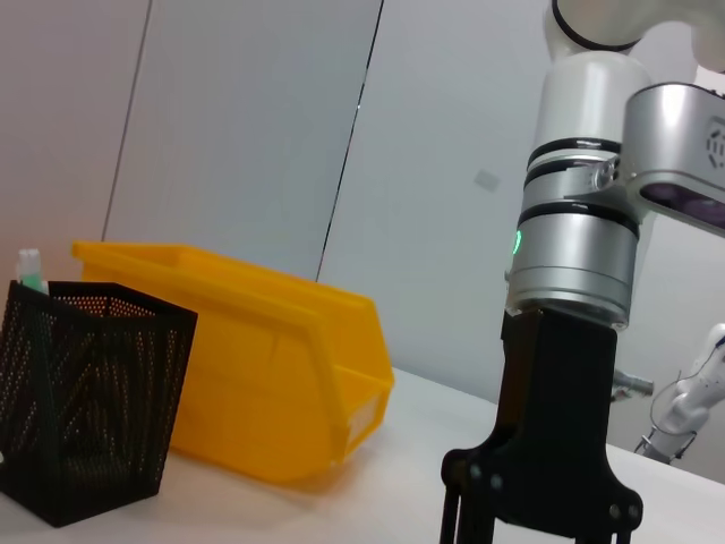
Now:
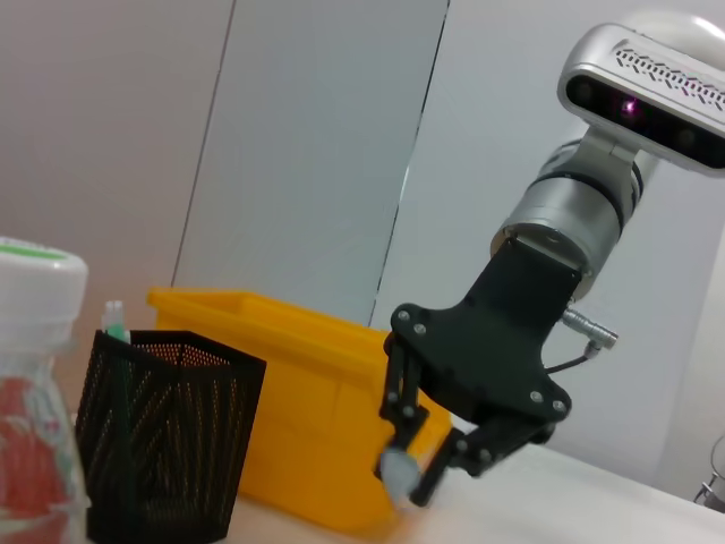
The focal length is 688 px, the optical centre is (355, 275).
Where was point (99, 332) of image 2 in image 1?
[13, 283]
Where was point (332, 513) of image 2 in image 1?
[269, 467]
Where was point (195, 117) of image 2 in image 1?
[123, 57]
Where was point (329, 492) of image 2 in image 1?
[266, 445]
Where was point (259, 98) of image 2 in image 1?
[194, 39]
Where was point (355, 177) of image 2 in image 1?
[298, 128]
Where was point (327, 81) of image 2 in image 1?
[268, 24]
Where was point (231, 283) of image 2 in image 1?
[168, 236]
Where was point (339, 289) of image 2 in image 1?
[283, 244]
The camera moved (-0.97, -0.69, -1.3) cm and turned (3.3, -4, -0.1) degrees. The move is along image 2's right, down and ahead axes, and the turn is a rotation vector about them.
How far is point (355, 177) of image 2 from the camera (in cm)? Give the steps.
Same point in image 1: (298, 128)
Lens distortion: small
Corrected for the turn = (298, 128) rotated by (-3.3, 4, 0.1) degrees = (347, 169)
Shift in x = 347 - 355 = -8 px, too small to triangulate
Estimated depth ~ 85.6 cm
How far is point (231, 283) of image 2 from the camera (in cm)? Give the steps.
Same point in image 1: (168, 236)
Lens distortion: small
Corrected for the turn = (168, 236) rotated by (-3.3, 4, 0.1) degrees = (219, 276)
Shift in x = 219 - 231 = -12 px
Pixels from centre = 219 - 355 = -136 px
Depth = (focal length * move right - pixels from centre * move ahead) / shift = (688 * (-0.97) - (-136) * (-1.3)) / (-12) = (-667.36 - 176.8) / (-12) = -844.16 / (-12) = 70.3 cm
